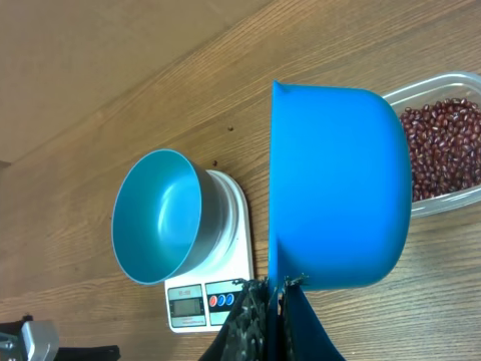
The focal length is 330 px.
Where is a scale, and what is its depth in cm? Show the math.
Location: (201, 291)
Edges: (188, 332), (242, 191)
Apparent size = sqrt((242 - 188)^2 + (332 - 191)^2) = 151 px
Actual size: about 20.7 cm
Depth = focal length * actual size / apparent size = 330 * 20.7 / 151 = 45.2 cm
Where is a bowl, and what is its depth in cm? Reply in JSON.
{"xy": [458, 84], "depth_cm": 28.6}
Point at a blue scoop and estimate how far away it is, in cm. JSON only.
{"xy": [340, 160], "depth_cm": 9.3}
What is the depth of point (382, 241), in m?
0.094
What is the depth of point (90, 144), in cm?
71.2
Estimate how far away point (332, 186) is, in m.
0.092
